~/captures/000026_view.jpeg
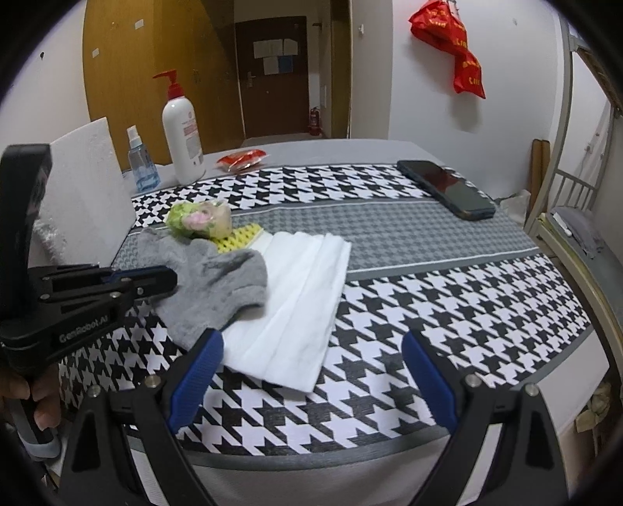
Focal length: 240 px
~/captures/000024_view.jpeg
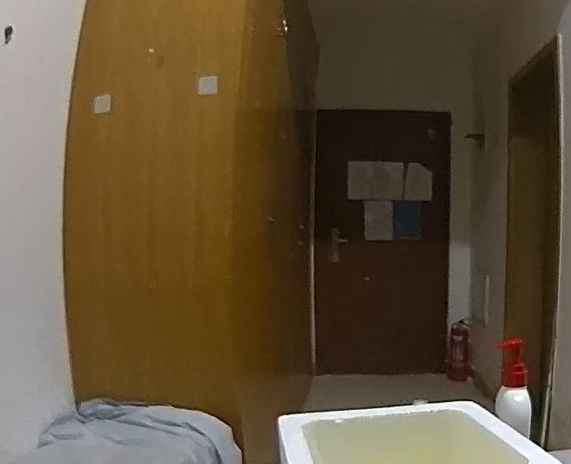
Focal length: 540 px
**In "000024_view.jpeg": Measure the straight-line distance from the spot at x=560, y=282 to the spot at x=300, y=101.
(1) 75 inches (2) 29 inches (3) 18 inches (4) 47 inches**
(1) 75 inches

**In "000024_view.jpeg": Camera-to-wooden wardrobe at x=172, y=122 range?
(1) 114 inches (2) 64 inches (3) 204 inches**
(2) 64 inches

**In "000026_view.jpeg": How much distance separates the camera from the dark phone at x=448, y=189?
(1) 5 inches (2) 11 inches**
(2) 11 inches

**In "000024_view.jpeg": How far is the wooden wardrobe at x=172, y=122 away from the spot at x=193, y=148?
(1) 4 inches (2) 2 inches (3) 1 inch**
(1) 4 inches

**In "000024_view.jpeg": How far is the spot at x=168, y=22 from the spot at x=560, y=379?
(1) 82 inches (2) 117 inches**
(1) 82 inches

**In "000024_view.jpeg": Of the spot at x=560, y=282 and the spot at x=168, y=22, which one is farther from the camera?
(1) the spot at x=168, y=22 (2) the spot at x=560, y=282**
(2) the spot at x=560, y=282

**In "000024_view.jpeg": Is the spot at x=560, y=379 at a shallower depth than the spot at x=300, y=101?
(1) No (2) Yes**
(2) Yes

